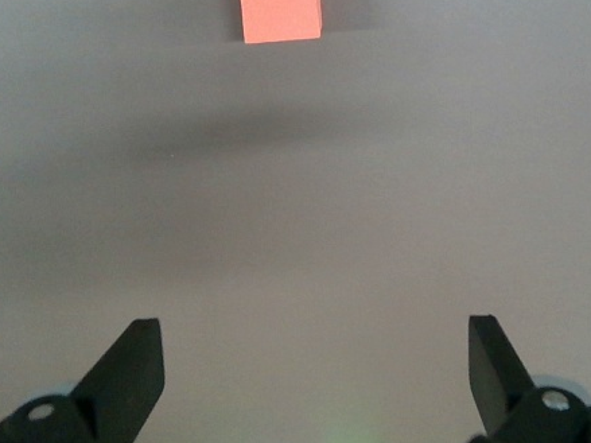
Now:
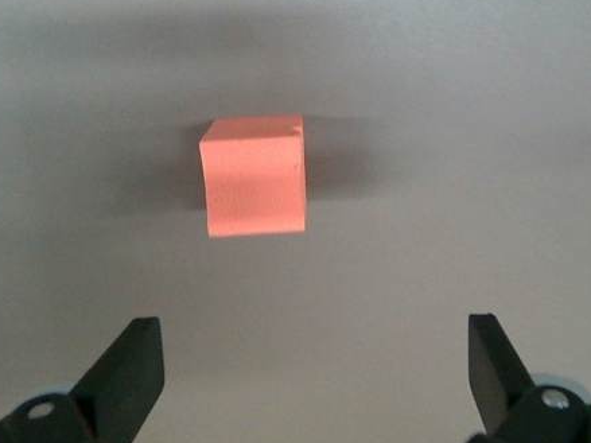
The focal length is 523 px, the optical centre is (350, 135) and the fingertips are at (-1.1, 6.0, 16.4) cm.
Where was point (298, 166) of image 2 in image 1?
out of view
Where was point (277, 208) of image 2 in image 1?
[298, 18]
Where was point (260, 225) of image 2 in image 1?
[284, 34]
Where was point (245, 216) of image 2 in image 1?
[273, 23]
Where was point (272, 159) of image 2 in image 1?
out of view
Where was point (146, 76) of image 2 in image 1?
out of view
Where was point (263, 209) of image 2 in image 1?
[287, 18]
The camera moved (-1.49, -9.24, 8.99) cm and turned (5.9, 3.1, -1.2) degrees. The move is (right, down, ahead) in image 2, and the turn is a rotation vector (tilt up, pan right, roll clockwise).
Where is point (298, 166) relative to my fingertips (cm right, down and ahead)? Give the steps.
Match in image 1: out of view, so can't triangulate
Depth ≈ 30.5 cm
Right of the camera = (x − centre x) × depth / focal length = (298 − 350) × 30.5 / 523 = -3.0 cm
Down from the camera = (y − centre y) × depth / focal length = (166 − 135) × 30.5 / 523 = 1.8 cm
Offset = (right, down, depth) − fingertips = (-3.0, 1.8, 30.5) − (-1.1, 6.0, 16.4) = (-1.9, -4.2, 14.1) cm
If I closed now, would that point be between the fingertips? no
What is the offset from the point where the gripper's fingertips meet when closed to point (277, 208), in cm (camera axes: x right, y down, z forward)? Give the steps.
Match in image 1: (298, 18)
Lens distortion: small
With the camera's turn undone = (298, 18) rotated by (-5.9, -3.1, 1.2) degrees = (272, 72)
Shift in y = 72 − 208 = -136 px
Pixels from centre = 72 − 135 = -63 px
Depth = (focal length × move down − pixels from centre × move ahead) / shift = (523 × (-9.24) − (-63) × 8.99) / (-136) = (-4832.52 − (-566.37)) / (-136) = -4266.15 / (-136) = 31.4 cm
Right of the camera = (x − centre x) × depth / focal length = (277 − 350) × 31.4 / 523 = -4.4 cm
Down from the camera = (y − centre y) × depth / focal length = (208 − 135) × 31.4 / 523 = 4.4 cm
Offset = (right, down, depth) − fingertips = (-4.4, 4.4, 31.4) − (-1.1, 6.0, 16.4) = (-3.3, -1.6, 15.0) cm
If I closed now, would that point be between the fingertips? no
